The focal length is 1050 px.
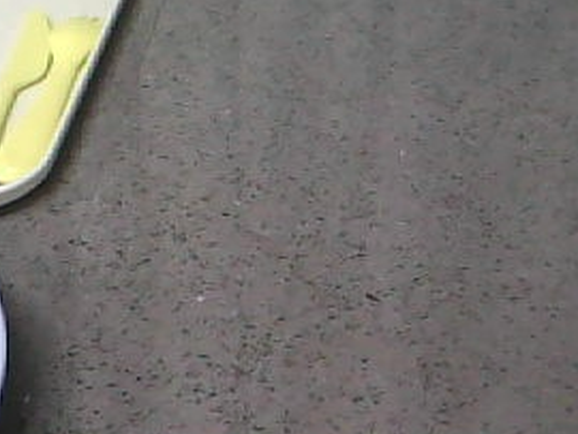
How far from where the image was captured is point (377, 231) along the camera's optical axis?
448 millimetres

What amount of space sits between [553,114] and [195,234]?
0.19 m

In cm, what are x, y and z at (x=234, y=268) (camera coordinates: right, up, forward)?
(-2.2, -2.1, 43.0)

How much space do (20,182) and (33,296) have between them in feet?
0.19

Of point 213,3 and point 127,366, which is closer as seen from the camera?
point 127,366

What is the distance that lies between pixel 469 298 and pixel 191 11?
0.883 ft

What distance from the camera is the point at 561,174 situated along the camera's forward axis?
480 millimetres

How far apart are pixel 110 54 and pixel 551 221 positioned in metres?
0.25

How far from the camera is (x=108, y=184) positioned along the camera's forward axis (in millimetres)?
473

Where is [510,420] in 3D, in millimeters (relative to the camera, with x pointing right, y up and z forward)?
(76, -70, 370)

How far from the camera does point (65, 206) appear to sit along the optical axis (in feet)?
1.51

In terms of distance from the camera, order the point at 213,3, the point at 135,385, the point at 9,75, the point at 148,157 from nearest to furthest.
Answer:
the point at 135,385
the point at 148,157
the point at 9,75
the point at 213,3

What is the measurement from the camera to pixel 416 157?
0.49 metres

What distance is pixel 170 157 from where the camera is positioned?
1.604 feet

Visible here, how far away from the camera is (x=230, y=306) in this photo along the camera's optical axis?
1.352 ft

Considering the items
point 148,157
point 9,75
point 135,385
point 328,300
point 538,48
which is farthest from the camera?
point 538,48

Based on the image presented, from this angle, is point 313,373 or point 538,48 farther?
point 538,48

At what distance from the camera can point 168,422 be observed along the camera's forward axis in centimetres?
36.8

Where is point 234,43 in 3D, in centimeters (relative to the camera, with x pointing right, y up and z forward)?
(-3.0, 9.5, 57.3)

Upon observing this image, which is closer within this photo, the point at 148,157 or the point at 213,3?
the point at 148,157

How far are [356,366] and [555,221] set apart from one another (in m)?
0.12

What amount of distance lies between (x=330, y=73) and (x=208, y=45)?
72 mm

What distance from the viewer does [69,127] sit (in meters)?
0.51
